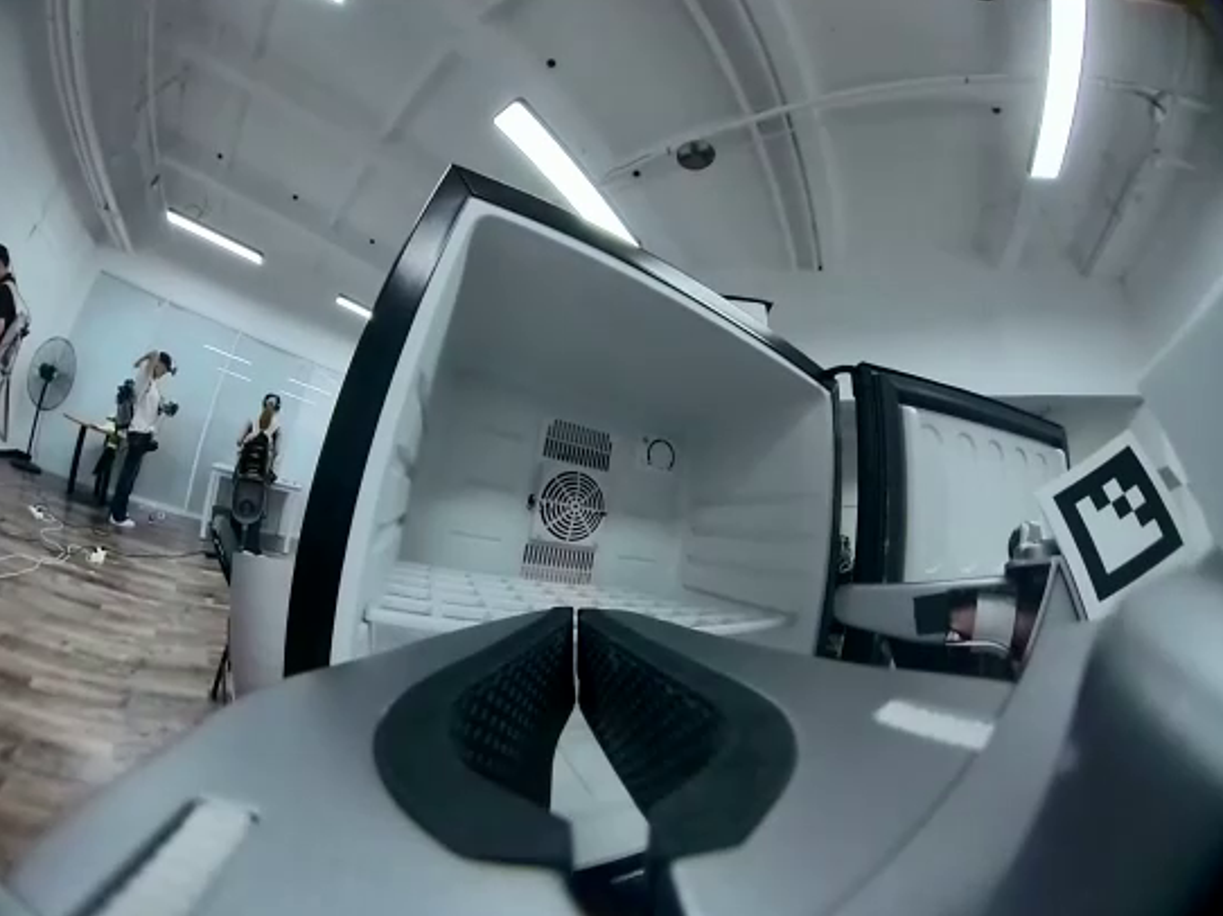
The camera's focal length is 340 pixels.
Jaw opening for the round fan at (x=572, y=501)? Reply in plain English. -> From the image, the width of the round fan at (x=572, y=501) is estimated at 7.8 centimetres.
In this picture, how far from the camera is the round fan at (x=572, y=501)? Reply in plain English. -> Along the camera's viewing axis, the round fan at (x=572, y=501) is 39.5 centimetres out.
